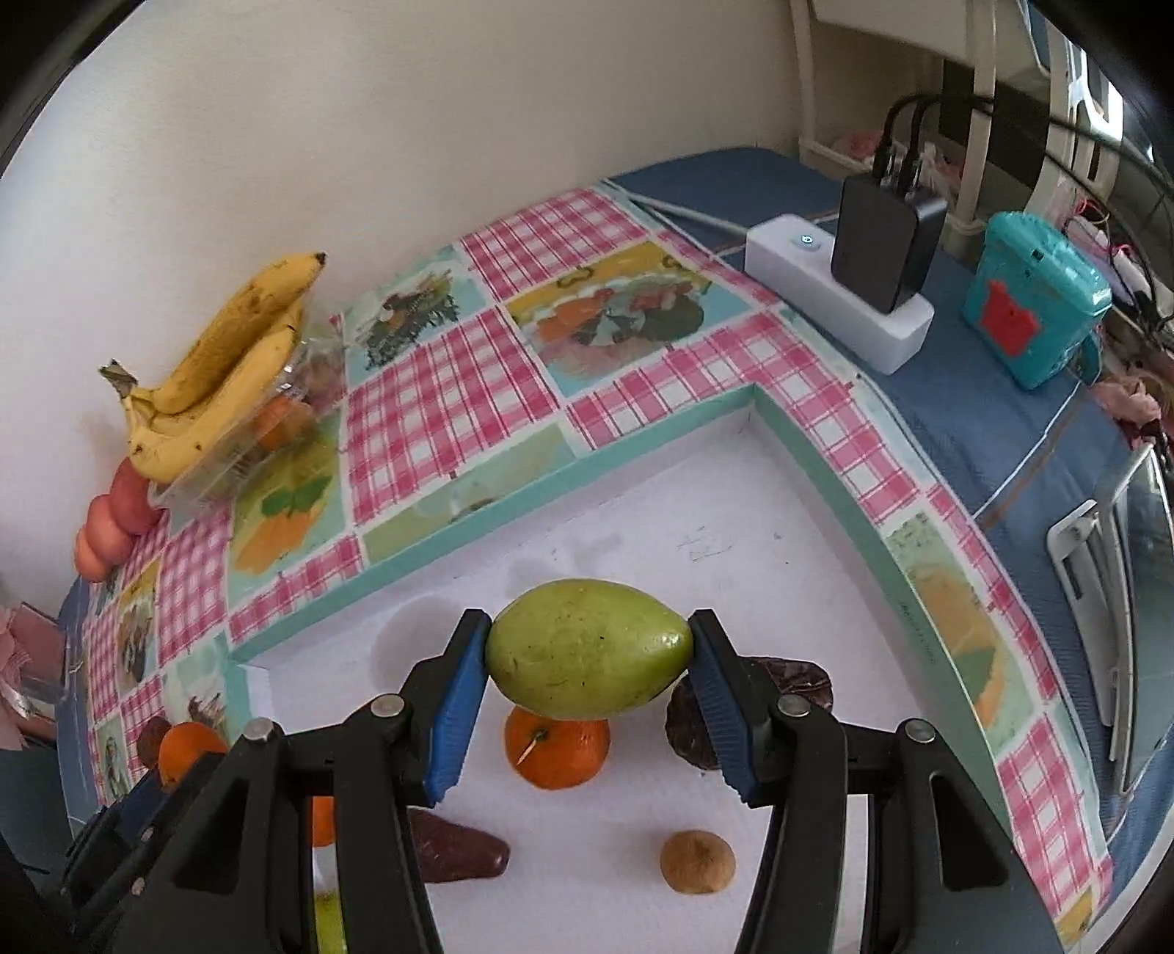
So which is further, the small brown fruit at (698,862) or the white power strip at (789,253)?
white power strip

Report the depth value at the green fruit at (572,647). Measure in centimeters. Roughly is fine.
9

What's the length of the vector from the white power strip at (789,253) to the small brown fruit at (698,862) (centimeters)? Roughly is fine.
26

